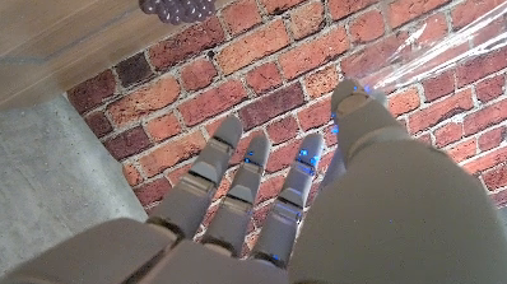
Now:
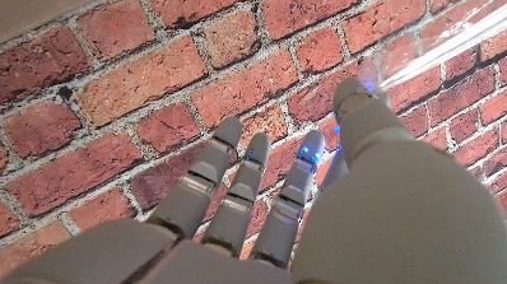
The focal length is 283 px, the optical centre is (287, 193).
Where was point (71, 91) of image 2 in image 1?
[214, 53]
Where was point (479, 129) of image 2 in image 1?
[506, 92]
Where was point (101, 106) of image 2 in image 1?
[228, 62]
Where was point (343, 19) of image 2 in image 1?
[386, 4]
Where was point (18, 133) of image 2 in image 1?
[186, 76]
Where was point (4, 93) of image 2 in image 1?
[182, 54]
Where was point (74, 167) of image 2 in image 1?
[211, 99]
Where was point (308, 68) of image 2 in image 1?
[358, 39]
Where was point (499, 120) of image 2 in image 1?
out of view
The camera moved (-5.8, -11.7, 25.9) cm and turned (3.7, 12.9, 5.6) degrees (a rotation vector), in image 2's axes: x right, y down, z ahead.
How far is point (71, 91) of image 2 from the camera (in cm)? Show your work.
Same point in image 1: (214, 53)
Lens distortion: small, but non-square pixels can throw off triangulation
Depth by eye ≈ 40.2 cm
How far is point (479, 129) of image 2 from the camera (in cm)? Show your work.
Same point in image 1: (506, 92)
Lens distortion: small, but non-square pixels can throw off triangulation
Depth by eye ≈ 67.3 cm
